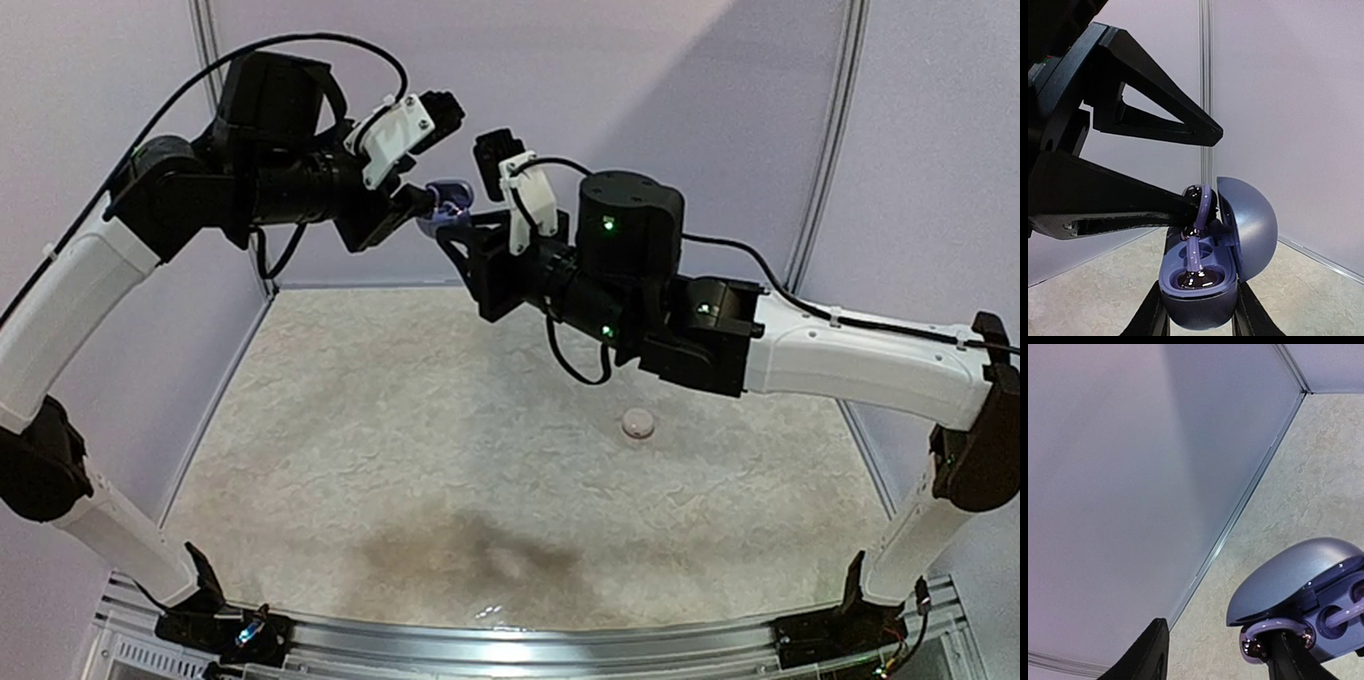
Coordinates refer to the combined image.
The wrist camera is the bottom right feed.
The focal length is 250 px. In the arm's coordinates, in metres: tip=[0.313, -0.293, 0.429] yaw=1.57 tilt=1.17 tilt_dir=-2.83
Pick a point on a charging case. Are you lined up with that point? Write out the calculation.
Charging case: pixel (1294, 576)
Where the gripper would land if lowered straight down: (1349, 640)
Error right in the picture ≈ 0.038 m (measured in the arm's xy plane; from this camera angle, the point appears left of the landing spot)
Error up in the picture ≈ 0.014 m
Picture right, in the arm's axes = (cos(yaw), sin(yaw)) = (cos(1.57), sin(1.57)) = (0.001, 1.000)
Picture up, in the arm's axes = (-sin(yaw), cos(yaw)) = (-1.000, 0.001)
Move = error right × picture right + error up × picture up = 0.038 × (0.001, 1.000) + 0.014 × (-1.000, 0.001) = (-0.014, 0.038) m
Goal = tip + move = (0.313, -0.293) + (-0.014, 0.038) = (0.299, -0.255) m
Distance to move = √((-0.014)² + 0.038²) = 0.040 m
Lined up (within 0.02 m)? 0.040 ≥ 0.02, so no
